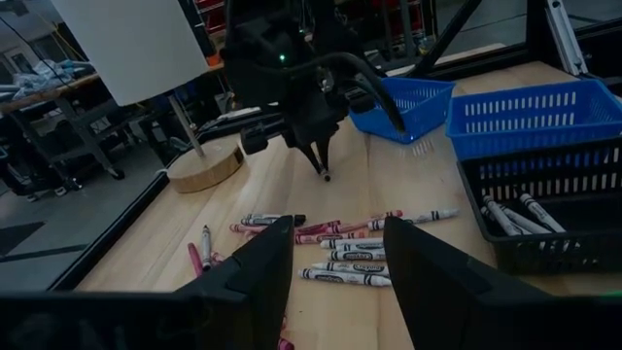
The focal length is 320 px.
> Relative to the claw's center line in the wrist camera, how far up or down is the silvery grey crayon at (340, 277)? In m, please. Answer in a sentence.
In the tool frame, the up-or-down offset from the tool line to the silvery grey crayon at (340, 277) is 0.128 metres down.
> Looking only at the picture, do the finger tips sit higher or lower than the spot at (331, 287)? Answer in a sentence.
In the picture, the finger tips appear higher than the spot at (331, 287).
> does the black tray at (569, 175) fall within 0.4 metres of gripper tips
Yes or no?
yes
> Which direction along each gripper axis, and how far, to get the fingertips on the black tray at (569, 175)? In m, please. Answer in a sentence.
The hand-frame displacement from the fingertips to the black tray at (569, 175) is 0.223 metres right, 0.040 metres down and 0.173 metres forward.
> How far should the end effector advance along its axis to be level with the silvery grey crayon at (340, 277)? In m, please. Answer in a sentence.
In the gripper's forward direction, the gap from the tips to the silvery grey crayon at (340, 277) measures 0.142 metres.
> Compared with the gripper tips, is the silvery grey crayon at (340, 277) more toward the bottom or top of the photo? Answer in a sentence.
The silvery grey crayon at (340, 277) is nearer the bottom of the photo than the gripper tips.
